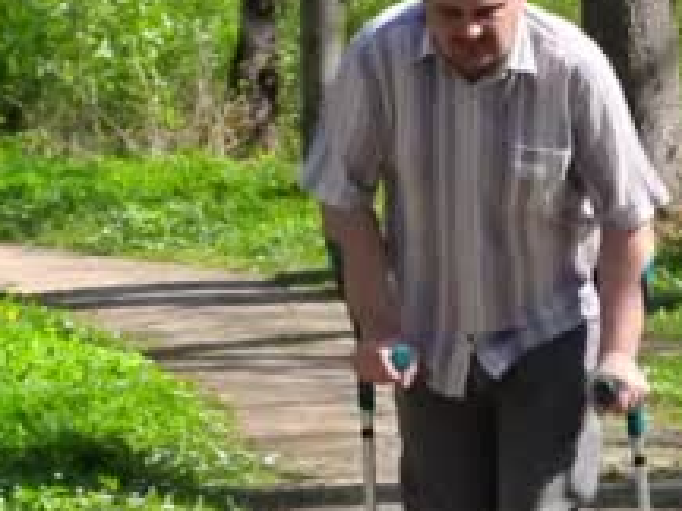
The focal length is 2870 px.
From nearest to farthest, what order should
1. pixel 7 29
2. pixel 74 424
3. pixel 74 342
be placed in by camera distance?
pixel 74 424 < pixel 74 342 < pixel 7 29

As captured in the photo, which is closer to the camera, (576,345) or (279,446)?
(576,345)

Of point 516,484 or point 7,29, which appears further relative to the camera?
point 7,29

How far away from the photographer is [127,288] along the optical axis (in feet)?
63.8

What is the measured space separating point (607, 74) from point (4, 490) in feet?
17.2

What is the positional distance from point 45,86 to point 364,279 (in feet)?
80.5

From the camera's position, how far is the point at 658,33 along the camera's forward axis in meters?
18.3

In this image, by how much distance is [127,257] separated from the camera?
21.7 metres

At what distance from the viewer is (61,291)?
758 inches

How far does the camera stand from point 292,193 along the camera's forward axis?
78.7ft

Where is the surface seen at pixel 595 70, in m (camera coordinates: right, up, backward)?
(0.54, 0.39, -6.10)

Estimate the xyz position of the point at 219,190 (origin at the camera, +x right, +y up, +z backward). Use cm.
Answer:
(-103, 55, -2443)

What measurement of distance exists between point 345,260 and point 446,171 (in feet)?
1.09

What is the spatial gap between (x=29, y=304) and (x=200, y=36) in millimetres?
12636

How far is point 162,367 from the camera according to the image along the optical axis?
15.6 meters

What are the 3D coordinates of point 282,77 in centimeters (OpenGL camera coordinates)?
(-63, 193, -3109)

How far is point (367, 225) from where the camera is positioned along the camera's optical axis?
247 inches

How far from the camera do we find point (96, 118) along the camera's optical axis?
98.4ft

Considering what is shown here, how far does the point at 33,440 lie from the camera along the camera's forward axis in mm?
11835

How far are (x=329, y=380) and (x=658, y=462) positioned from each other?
316cm

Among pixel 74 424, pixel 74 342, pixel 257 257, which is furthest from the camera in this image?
pixel 257 257

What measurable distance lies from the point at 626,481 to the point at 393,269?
5527 mm

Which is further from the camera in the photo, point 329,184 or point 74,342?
point 74,342
